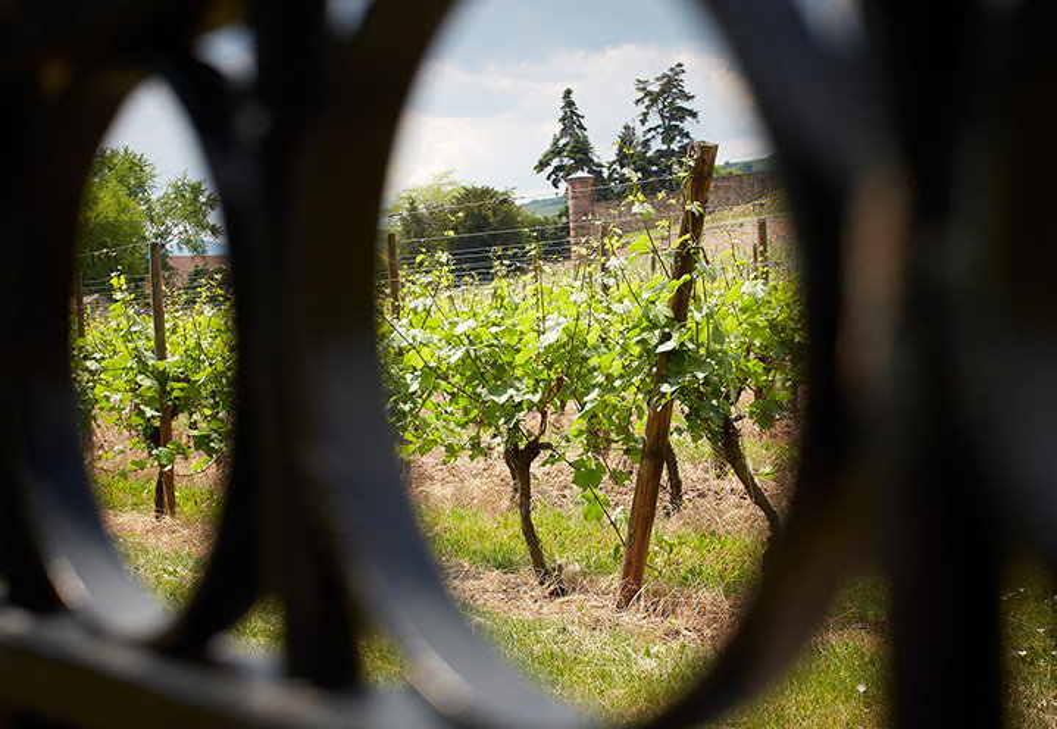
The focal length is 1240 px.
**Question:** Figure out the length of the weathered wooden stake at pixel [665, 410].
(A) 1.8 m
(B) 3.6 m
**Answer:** (A) 1.8 m

